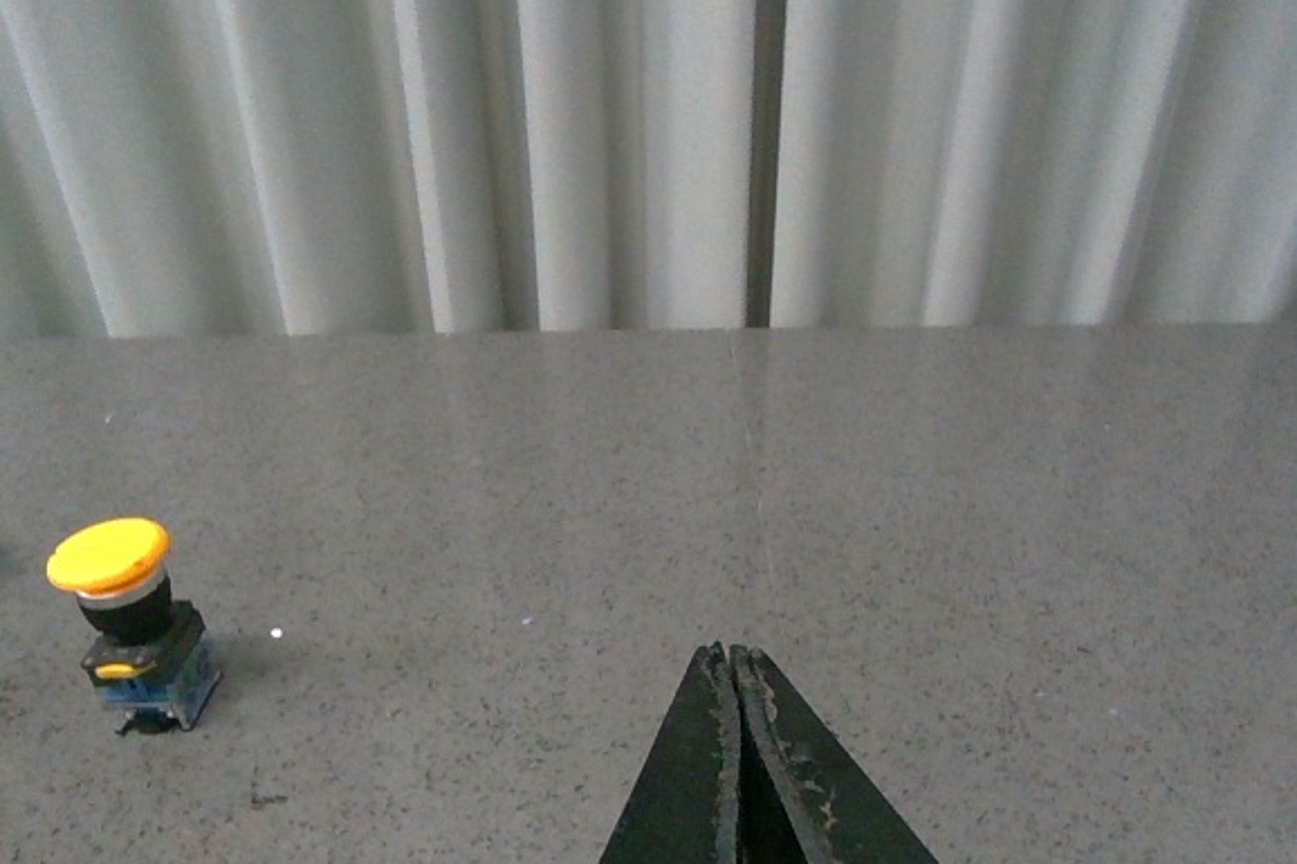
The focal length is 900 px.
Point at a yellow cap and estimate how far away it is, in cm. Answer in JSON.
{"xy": [108, 557], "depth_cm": 30.9}
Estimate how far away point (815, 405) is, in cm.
56.5
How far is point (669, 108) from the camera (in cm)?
62.2
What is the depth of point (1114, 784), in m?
0.31
